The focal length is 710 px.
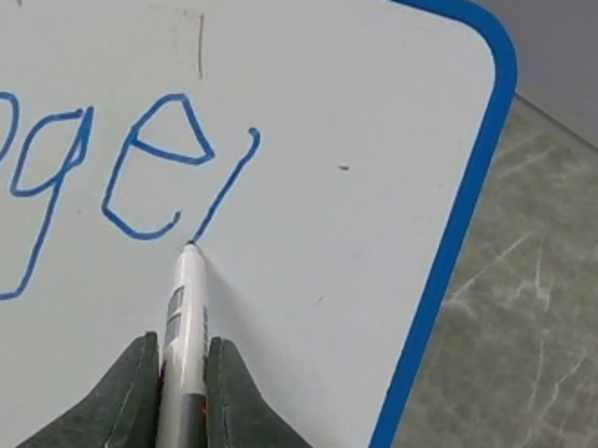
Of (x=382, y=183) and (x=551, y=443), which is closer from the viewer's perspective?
(x=382, y=183)

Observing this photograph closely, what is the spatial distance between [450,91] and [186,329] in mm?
107

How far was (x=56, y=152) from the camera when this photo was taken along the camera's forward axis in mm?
205

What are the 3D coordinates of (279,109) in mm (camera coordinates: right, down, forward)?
(-6, -33, 206)

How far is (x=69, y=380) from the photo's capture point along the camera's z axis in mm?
204

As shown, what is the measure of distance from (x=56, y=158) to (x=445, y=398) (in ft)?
1.201

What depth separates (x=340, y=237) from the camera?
8.20 inches

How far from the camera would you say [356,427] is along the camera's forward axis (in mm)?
207

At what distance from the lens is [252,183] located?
206 millimetres

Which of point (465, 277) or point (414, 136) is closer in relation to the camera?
point (414, 136)

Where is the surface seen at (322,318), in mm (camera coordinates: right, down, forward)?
(6, 28, 209)

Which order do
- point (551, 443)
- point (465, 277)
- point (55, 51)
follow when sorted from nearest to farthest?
point (55, 51)
point (551, 443)
point (465, 277)

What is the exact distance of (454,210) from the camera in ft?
0.696

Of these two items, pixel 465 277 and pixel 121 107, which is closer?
pixel 121 107

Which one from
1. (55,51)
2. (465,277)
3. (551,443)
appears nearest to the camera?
(55,51)

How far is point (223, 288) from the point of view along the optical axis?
20.8 cm

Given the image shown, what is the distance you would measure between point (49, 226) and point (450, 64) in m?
0.126

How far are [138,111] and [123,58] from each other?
1.5 cm

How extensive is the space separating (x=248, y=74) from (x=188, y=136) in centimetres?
2.4

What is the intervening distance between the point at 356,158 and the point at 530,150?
0.464 metres

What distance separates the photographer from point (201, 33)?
204mm

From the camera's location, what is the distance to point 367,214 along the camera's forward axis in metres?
0.209

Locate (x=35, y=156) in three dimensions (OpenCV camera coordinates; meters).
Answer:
(-0.078, -0.020, 0.205)
